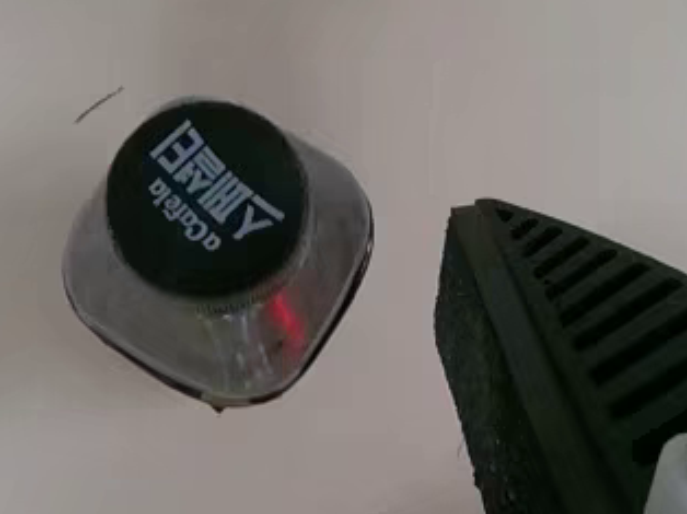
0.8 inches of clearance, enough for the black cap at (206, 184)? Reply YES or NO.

NO

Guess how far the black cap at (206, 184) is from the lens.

15.2 centimeters

